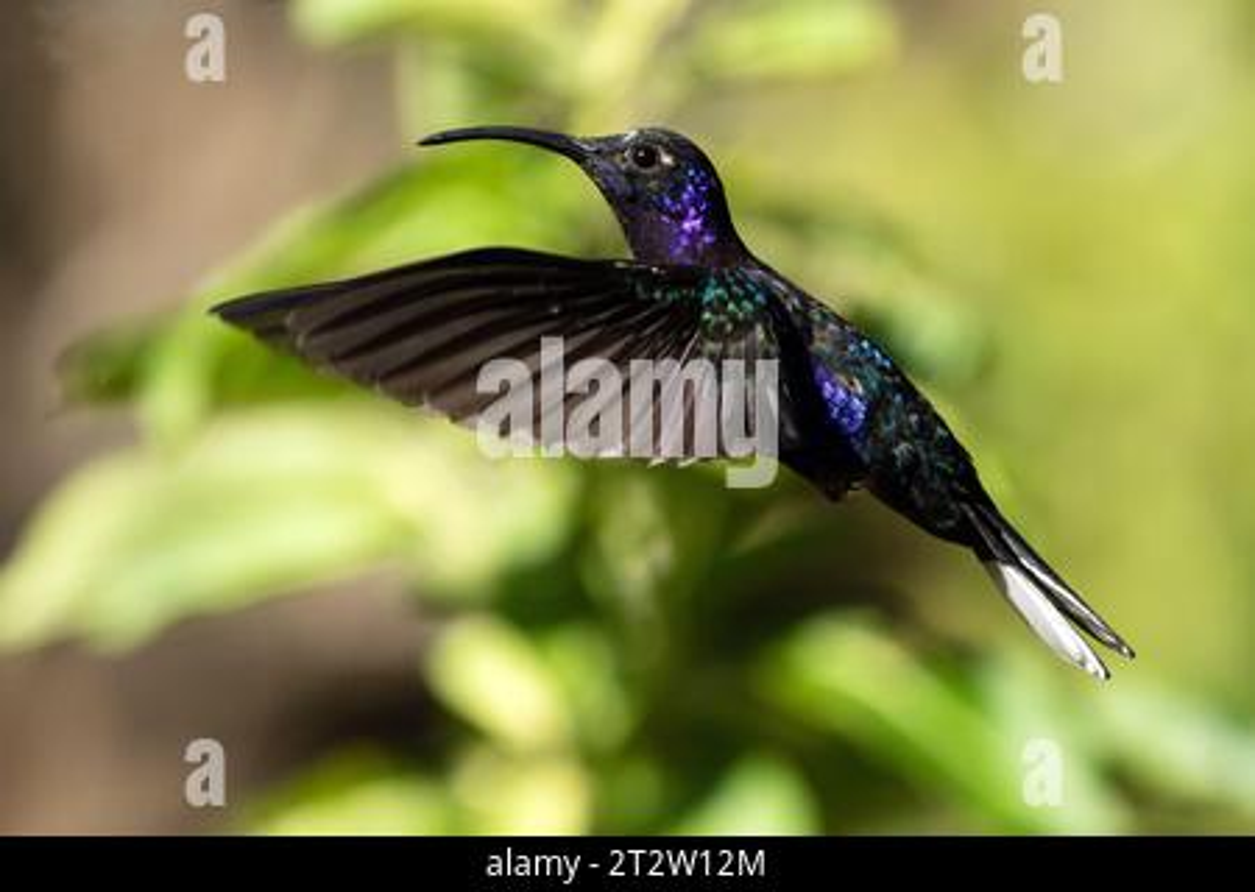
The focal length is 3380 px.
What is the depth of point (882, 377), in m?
0.62
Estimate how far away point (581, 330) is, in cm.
55.8
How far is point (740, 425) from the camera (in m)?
0.55
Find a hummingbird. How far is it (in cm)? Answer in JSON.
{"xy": [673, 319], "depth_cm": 55.7}
